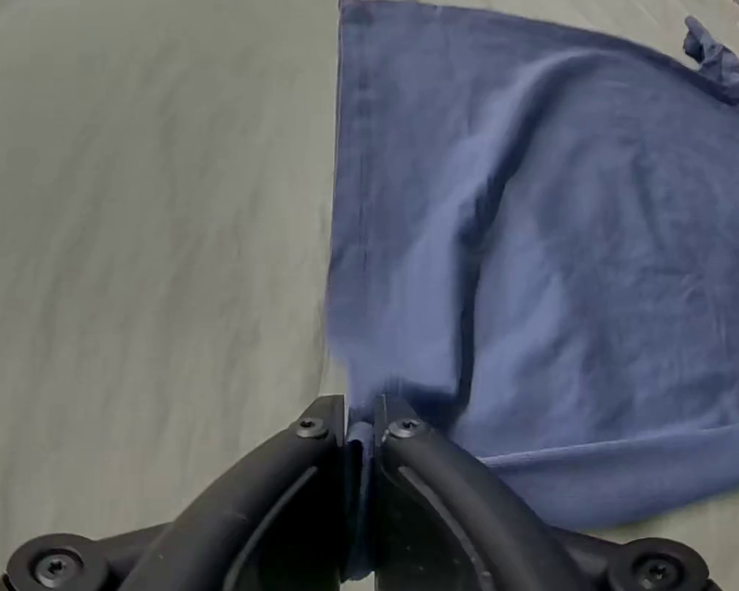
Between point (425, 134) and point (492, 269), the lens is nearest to point (492, 269).
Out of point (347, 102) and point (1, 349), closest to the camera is point (1, 349).
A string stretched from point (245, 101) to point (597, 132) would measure 280 mm.
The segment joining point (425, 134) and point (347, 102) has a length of 62 mm.
